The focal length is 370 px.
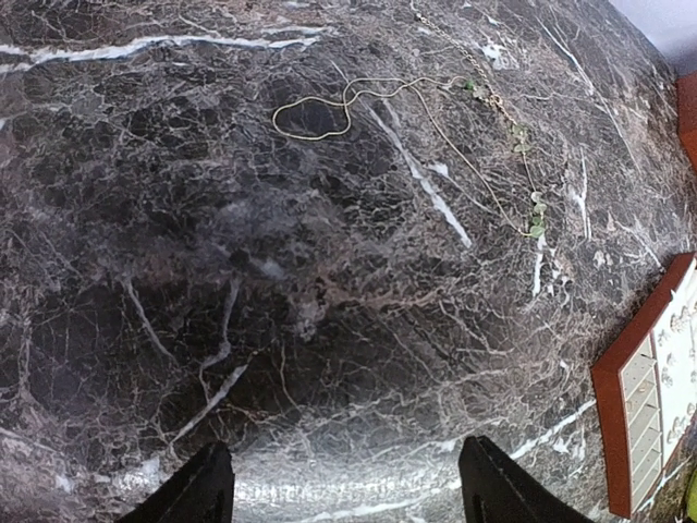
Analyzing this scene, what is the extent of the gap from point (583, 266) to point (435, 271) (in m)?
0.12

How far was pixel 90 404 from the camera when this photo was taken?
0.390ft

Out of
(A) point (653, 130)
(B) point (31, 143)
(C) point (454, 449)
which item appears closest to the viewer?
(B) point (31, 143)

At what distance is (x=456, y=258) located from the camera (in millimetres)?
178

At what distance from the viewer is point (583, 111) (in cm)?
23.9

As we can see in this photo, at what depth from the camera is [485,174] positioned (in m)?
0.19

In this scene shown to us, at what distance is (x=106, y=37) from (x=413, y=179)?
170 mm

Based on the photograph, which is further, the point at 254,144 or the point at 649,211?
the point at 649,211

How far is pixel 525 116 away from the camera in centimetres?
21.1

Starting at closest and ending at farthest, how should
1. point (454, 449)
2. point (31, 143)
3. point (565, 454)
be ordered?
1. point (31, 143)
2. point (454, 449)
3. point (565, 454)

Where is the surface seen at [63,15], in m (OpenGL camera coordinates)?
(-0.143, 0.128, -0.127)

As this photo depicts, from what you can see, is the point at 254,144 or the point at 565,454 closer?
the point at 254,144

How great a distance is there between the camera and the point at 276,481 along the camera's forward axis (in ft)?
0.45

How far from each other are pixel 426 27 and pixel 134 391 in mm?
246

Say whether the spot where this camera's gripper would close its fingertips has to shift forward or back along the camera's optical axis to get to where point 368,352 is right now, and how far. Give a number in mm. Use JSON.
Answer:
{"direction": "forward", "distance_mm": 66}

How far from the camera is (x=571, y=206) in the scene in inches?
8.47

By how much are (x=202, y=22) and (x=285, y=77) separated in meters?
0.05

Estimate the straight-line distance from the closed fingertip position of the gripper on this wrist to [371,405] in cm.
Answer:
6.5

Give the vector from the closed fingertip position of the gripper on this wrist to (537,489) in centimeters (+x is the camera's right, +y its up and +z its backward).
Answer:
(3.9, 0.6, 3.1)

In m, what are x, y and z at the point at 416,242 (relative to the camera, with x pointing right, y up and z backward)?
(0.036, 0.009, -0.172)

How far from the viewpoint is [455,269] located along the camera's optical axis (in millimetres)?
177

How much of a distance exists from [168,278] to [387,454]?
12.2cm

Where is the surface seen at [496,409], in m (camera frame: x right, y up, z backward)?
(0.083, -0.078, -0.177)

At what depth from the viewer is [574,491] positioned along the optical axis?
195 mm

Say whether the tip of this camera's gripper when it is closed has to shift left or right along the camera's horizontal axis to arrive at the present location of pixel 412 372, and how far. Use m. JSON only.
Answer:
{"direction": "right", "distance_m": 0.031}

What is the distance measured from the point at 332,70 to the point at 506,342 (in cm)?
16.7

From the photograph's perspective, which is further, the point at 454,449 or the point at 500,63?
the point at 500,63
